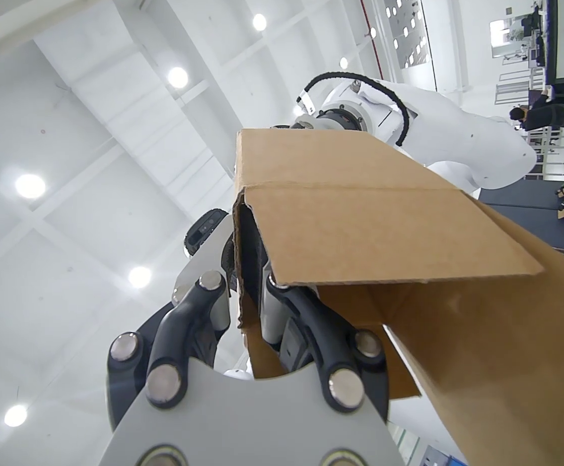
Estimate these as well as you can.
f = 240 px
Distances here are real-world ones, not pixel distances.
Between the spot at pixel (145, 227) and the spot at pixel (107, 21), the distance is 2.37 m.
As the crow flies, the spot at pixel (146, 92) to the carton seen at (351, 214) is 3.38 m.
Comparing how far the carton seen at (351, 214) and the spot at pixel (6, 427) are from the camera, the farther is the spot at pixel (6, 427).
